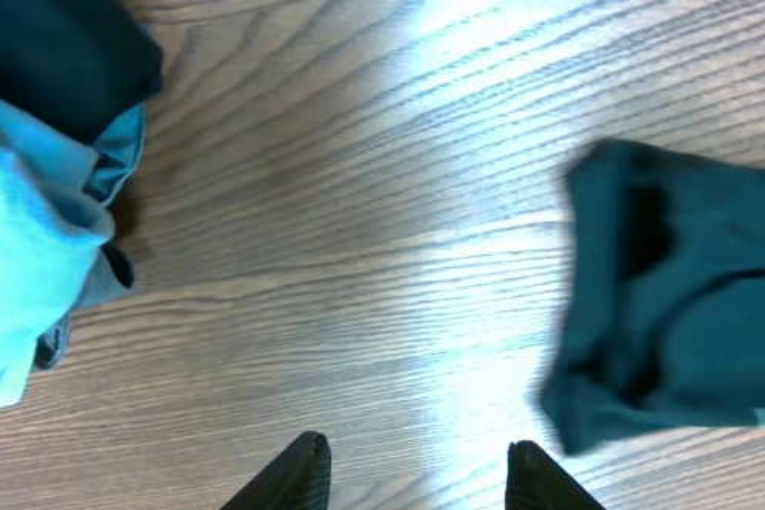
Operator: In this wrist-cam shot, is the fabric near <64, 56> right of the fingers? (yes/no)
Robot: No
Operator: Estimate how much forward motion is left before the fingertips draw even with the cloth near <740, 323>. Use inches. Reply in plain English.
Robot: Counting only the direction the gripper points, the cloth near <740, 323> is ahead of the jaw tips by 7 inches.
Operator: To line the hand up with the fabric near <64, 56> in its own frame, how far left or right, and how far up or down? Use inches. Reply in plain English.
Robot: To line the gripper up with the fabric near <64, 56> in its own frame, it should move 4 inches left and 3 inches up.
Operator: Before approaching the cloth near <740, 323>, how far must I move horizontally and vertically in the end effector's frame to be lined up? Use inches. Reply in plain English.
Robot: Aligning the claw with the cloth near <740, 323> in the gripper's frame takes 7 inches right and 3 inches down.
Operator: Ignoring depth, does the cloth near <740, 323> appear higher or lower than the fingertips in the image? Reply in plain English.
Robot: In the image, the cloth near <740, 323> appears higher than the fingertips.
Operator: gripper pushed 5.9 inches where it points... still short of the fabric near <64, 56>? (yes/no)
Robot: No
